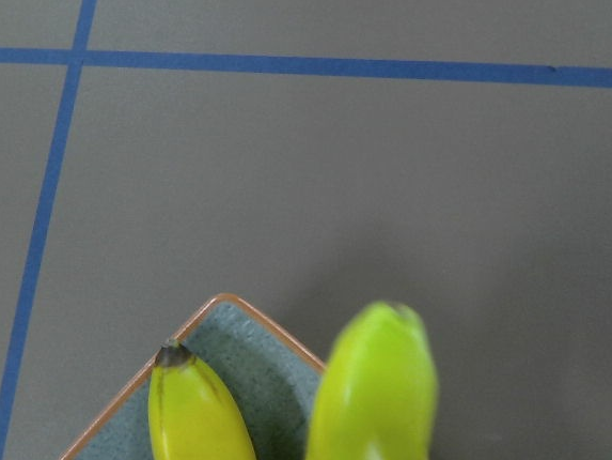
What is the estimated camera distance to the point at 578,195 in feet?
0.781

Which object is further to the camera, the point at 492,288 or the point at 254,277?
the point at 254,277

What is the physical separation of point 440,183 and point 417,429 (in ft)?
0.424

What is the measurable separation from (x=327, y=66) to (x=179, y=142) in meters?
0.094

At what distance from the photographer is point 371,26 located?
27.0 cm

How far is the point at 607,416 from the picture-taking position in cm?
22.4

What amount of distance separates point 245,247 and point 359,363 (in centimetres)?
12.2

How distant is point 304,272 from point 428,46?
0.447 feet

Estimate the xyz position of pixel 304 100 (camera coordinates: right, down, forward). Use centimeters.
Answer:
(-0.1, -7.1, 27.2)

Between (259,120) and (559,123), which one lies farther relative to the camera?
(259,120)

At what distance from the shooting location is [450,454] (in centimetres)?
23.5

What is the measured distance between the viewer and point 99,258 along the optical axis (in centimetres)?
28.5

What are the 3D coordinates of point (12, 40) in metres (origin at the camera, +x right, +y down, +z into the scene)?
(-0.190, -0.123, 0.318)

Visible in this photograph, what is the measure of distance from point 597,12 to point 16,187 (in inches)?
13.35

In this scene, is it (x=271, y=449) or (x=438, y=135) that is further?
(x=438, y=135)

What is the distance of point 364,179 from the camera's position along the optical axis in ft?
0.852

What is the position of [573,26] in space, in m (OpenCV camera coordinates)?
(0.135, -0.103, 0.248)

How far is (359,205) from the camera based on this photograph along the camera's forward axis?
0.848 ft

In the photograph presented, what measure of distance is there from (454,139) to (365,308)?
97mm

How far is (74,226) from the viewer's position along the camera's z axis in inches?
11.46

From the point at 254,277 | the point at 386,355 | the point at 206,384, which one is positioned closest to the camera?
the point at 386,355

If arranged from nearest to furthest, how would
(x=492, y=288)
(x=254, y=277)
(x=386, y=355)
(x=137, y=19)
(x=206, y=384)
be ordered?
(x=386, y=355)
(x=206, y=384)
(x=492, y=288)
(x=254, y=277)
(x=137, y=19)

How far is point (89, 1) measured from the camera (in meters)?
0.309
